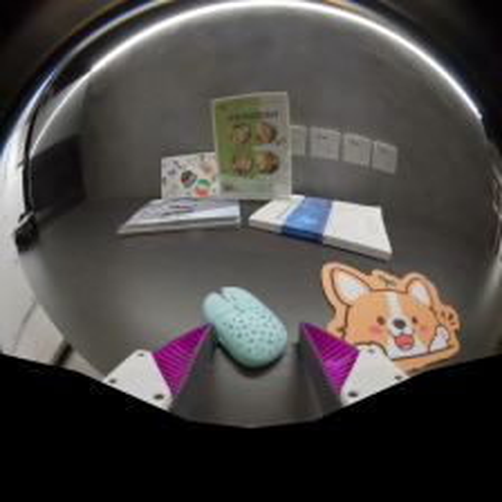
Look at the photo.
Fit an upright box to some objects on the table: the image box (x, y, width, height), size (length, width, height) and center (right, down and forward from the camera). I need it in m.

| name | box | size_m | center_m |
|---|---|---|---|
| mint green computer mouse | [204, 287, 83, 81] | [0.090, 0.052, 0.040] | [-0.009, 0.076, 0.179] |

